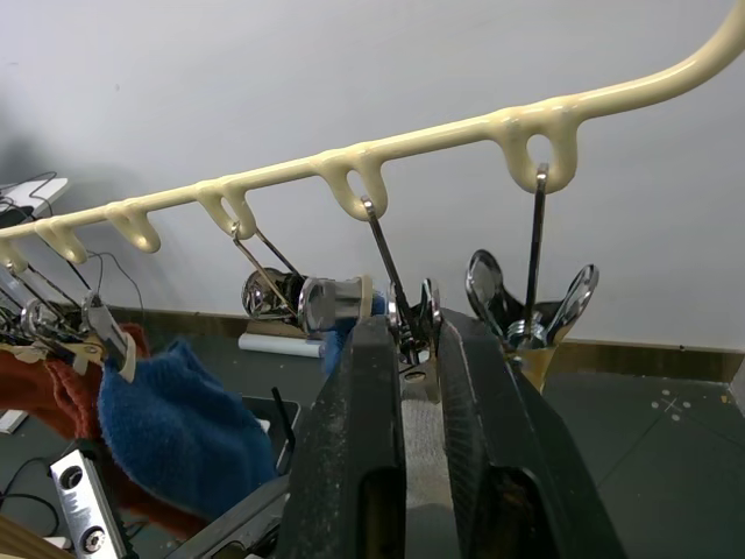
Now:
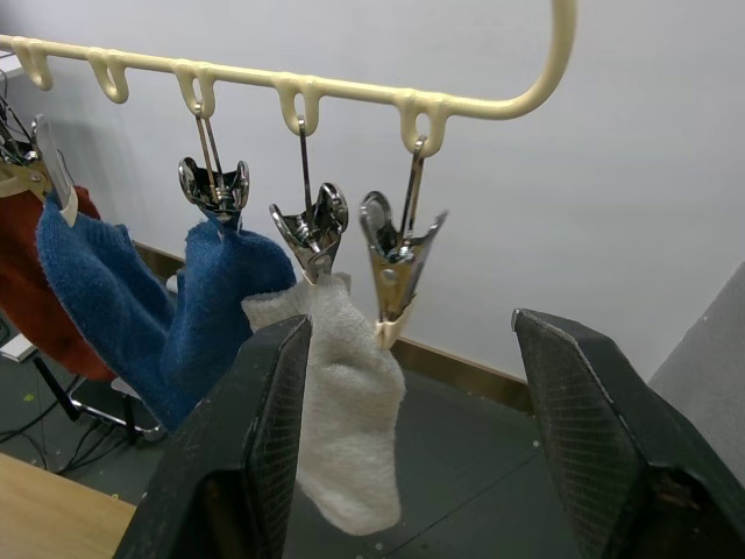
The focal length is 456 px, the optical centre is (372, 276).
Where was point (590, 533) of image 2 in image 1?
on the gripper
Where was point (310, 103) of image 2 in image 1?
moved
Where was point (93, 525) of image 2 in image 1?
out of view
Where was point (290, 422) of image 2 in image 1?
on the gripper
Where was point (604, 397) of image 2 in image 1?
on the gripper
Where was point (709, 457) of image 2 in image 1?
on the gripper
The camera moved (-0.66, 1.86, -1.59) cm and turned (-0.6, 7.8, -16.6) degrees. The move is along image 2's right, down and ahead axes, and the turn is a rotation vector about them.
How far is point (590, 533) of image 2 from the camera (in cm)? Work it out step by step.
In image 1: it moves with the camera, so can't triangulate
Depth ≈ 7.1 cm
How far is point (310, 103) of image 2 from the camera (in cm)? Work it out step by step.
In image 1: it moved, so can't triangulate
Depth ≈ 19.7 cm
